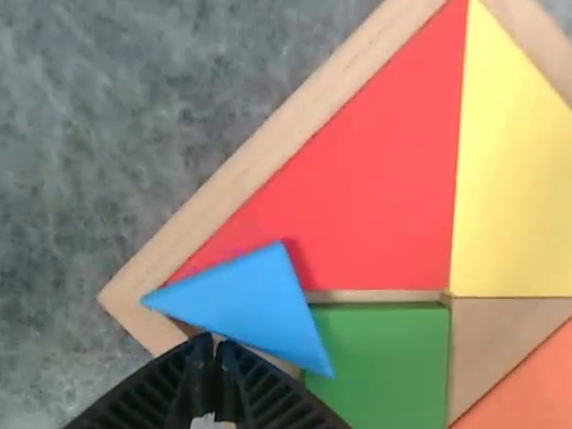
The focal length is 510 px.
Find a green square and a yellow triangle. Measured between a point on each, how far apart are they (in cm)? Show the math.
Green square: at (378, 368), depth: about 12.7 cm
Yellow triangle: at (526, 191), depth: about 12.1 cm
Difference in the image plane: about 5.4 cm
Depth difference = 12.7 - 12.1 = 0.6 cm
Distance = sqrt(difference in the image plane^2 + depth difference^2) = sqrt(5.4^2 + 0.6^2) = 5.4 cm
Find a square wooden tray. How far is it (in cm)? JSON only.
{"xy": [219, 191], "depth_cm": 12.2}
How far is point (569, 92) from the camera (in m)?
0.12
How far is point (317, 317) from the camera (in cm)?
12.6
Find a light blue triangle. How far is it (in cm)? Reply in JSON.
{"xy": [248, 302], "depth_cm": 12.4}
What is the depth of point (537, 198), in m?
0.12
